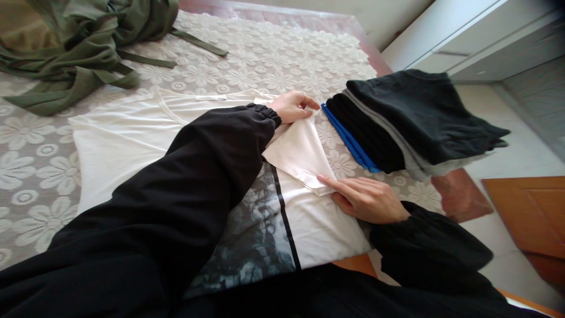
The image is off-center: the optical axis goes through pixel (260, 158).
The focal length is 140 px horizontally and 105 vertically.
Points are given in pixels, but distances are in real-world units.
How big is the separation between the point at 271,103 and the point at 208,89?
0.173 metres

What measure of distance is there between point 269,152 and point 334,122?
0.650ft

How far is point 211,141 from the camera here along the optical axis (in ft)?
0.601

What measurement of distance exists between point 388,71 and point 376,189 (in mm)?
563

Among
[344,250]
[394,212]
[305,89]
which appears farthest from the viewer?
[305,89]

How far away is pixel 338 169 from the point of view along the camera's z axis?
305mm

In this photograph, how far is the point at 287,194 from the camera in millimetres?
264

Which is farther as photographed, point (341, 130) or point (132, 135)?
point (341, 130)

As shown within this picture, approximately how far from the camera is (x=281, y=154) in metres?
0.285

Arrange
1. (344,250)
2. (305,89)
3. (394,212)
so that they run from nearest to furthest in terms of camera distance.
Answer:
1. (394,212)
2. (344,250)
3. (305,89)

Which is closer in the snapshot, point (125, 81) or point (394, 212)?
point (394, 212)

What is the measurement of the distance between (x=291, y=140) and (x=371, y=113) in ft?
0.580

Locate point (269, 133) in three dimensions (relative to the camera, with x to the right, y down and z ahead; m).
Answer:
(0.014, -0.054, 0.222)

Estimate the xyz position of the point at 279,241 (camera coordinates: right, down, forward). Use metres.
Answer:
(0.032, 0.189, 0.237)

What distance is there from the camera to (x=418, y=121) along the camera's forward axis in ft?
0.810

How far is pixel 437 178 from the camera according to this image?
0.347 m

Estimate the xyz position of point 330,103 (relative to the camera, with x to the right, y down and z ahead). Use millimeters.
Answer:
(167, -176, 333)

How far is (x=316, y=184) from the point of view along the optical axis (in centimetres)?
27.1

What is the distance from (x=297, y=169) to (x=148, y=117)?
330 millimetres

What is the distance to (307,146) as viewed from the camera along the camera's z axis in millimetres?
298

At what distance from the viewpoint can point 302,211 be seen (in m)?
0.259

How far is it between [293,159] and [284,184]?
0.069 metres

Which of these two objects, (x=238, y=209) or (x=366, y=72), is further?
(x=366, y=72)
